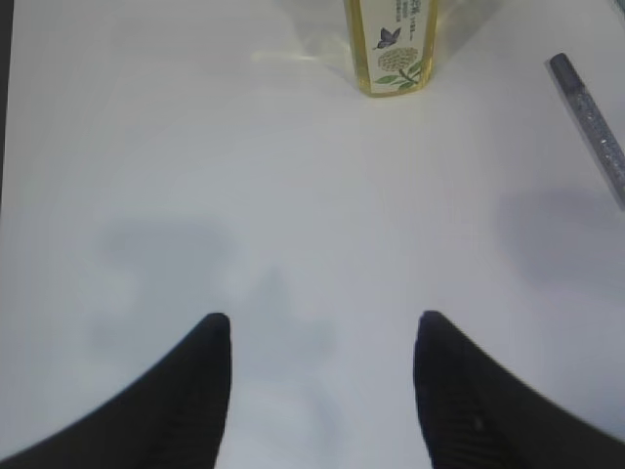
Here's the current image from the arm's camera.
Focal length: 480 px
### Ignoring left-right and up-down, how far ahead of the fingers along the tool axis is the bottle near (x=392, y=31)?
about 247 millimetres

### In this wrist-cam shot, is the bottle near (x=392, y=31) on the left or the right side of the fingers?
right

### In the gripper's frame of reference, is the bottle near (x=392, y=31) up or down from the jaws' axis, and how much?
up 73 millimetres

